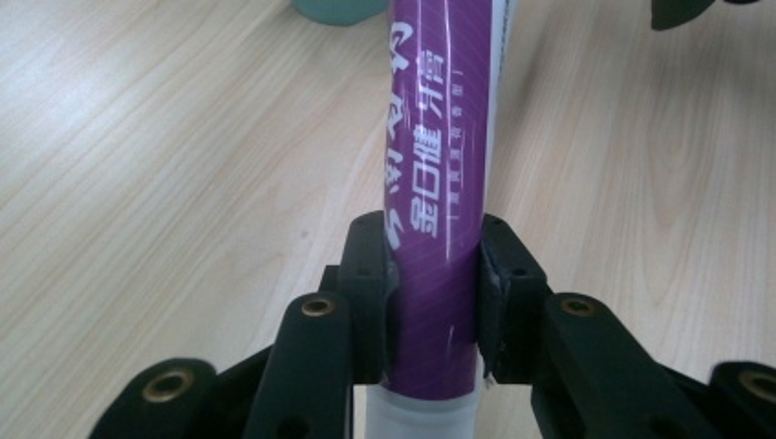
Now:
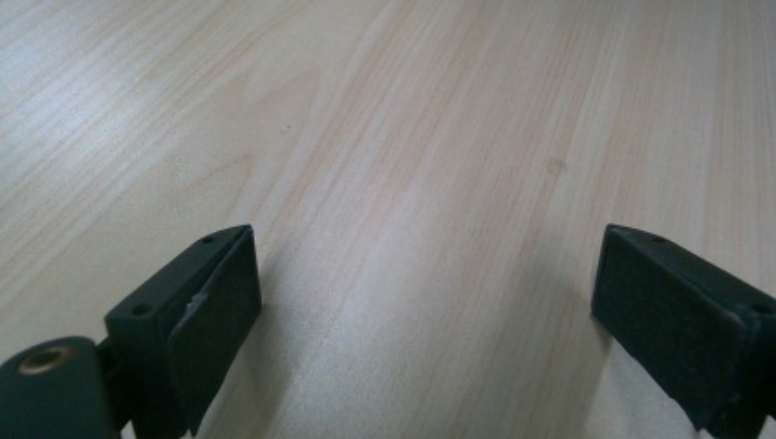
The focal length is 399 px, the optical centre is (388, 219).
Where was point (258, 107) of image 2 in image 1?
[286, 215]
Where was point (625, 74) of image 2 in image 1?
[535, 191]
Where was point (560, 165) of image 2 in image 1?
hidden
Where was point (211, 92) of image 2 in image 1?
[252, 202]
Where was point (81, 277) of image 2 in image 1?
[180, 339]
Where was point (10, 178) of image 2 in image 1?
[123, 268]
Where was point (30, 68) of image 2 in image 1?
[123, 180]
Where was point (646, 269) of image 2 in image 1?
on the gripper
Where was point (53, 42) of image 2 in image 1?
[136, 158]
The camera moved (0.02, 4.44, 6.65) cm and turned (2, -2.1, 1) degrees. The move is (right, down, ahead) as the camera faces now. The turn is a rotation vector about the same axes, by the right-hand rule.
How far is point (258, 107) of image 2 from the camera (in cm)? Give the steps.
Match in image 1: (286, 215)
Lens distortion: small
Without the rotation = (286, 215) rotated by (-2, 2.1, -1) degrees = (301, 231)
Disparity in y = 231 - 107 = 124 px
Pixels from centre = 231 - 219 = 12 px
Depth = (focal length * move down - pixels from centre * move ahead) / disparity = (399 * 4.44 - 12 * 6.65) / 124 = (1771.56 - 79.8) / 124 = 1691.76 / 124 = 13.6 cm
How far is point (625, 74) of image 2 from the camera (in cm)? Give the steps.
Match in image 1: (535, 191)
Lens distortion: small
Without the rotation = (535, 191) rotated by (-2, 2.1, -1) degrees = (551, 202)
Disparity in y = 202 - 74 = 128 px
Pixels from centre = 202 - 219 = -17 px
Depth = (focal length * move down - pixels from centre * move ahead) / disparity = (399 * 4.44 - (-17) * 6.65) / 128 = (1771.56 - (-113.05)) / 128 = 1884.61 / 128 = 14.7 cm
